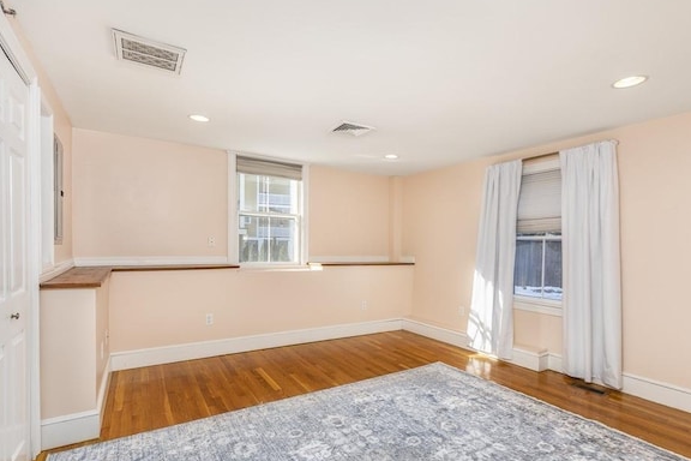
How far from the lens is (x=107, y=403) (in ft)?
9.28

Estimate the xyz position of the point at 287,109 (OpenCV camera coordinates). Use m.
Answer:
(-0.46, -0.97, 2.92)

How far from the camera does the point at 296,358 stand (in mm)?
3978

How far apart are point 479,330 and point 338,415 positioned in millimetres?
2274

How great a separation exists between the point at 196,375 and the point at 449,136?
11.2 feet

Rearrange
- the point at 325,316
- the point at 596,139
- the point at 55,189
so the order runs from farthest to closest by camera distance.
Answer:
the point at 325,316
the point at 596,139
the point at 55,189

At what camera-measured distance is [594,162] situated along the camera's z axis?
10.6ft

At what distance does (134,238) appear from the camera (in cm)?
384

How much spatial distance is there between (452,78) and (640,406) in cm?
298

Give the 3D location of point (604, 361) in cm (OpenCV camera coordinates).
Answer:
(237, 120, 312)

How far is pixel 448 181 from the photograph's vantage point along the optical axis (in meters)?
4.86

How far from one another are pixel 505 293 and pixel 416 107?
93.1 inches

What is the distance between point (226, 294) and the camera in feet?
13.5

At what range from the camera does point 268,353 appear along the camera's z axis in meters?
4.15

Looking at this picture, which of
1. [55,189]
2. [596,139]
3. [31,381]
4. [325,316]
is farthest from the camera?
[325,316]

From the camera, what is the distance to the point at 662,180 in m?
2.86

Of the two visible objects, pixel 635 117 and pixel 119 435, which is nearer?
pixel 119 435

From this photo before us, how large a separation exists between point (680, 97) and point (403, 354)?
133 inches

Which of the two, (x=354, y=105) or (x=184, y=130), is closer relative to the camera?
(x=354, y=105)

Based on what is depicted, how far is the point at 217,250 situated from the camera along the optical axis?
428 centimetres

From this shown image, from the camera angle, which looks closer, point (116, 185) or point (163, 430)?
point (163, 430)

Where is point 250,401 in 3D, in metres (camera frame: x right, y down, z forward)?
(-0.77, 1.39, 2.89)

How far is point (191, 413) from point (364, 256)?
324 centimetres
